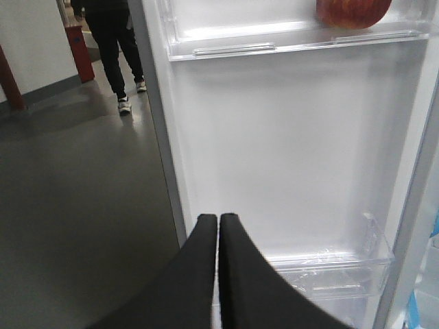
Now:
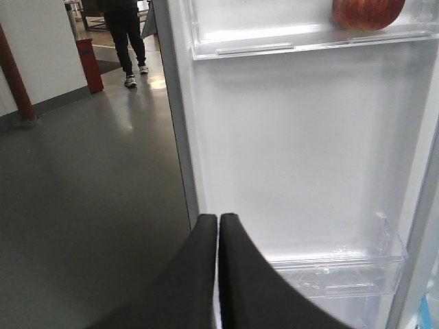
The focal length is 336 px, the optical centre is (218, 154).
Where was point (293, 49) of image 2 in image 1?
[275, 49]
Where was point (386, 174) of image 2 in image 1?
[373, 175]
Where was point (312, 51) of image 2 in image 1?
[296, 50]
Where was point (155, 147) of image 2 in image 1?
[147, 138]
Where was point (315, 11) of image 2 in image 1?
[299, 9]
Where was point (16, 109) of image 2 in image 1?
[4, 99]
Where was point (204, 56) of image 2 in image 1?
[181, 57]
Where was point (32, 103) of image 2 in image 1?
[21, 93]
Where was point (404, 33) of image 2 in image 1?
[391, 32]
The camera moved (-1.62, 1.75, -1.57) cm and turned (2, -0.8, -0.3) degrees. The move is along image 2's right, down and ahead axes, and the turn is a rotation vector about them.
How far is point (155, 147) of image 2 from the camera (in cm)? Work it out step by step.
In image 1: (147, 138)
Lens distortion: small
With the camera's turn undone = (147, 138) rotated by (-2, 0.8, 0.3) degrees = (152, 149)
Parallax in x = 152 - 155 = -3 px, too small to triangulate
Estimated depth ≈ 242.7 cm
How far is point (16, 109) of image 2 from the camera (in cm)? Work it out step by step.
In image 1: (4, 99)
Lens distortion: small
With the camera's turn undone = (4, 99) rotated by (-2, 0.8, 0.3) degrees = (12, 110)
Parallax in x = 12 - 16 = -4 px, too small to triangulate
Estimated depth ≈ 294.8 cm
